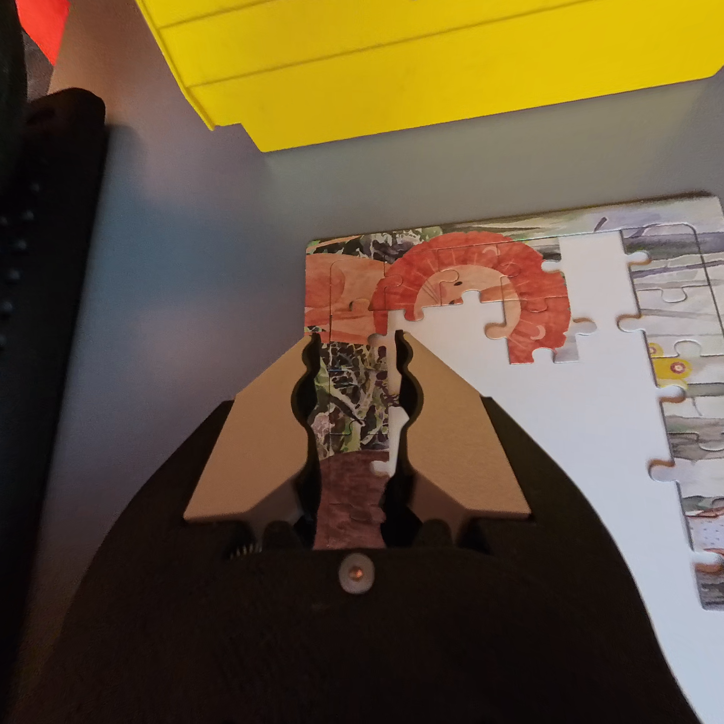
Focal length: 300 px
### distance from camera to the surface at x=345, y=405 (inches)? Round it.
Roughly 6 in.

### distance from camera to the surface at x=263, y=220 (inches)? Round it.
Roughly 8 in.

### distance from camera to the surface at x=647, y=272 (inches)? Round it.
Roughly 6 in.

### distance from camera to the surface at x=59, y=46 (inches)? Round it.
Roughly 11 in.

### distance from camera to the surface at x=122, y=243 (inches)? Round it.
Roughly 8 in.

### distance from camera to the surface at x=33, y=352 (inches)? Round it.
Roughly 7 in.

